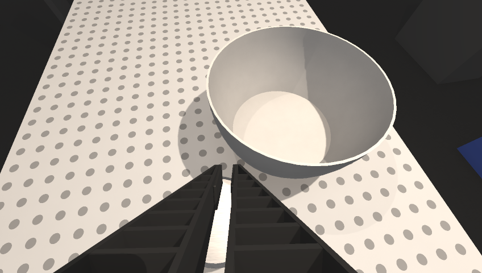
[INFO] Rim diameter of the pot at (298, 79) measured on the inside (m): 0.185
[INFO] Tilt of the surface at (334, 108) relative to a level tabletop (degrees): 68
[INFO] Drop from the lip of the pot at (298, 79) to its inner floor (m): 0.092
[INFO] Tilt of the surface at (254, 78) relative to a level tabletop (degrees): 69
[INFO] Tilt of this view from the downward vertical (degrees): 30
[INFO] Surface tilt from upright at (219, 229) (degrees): 90
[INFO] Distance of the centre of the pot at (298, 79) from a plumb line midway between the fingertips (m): 0.127
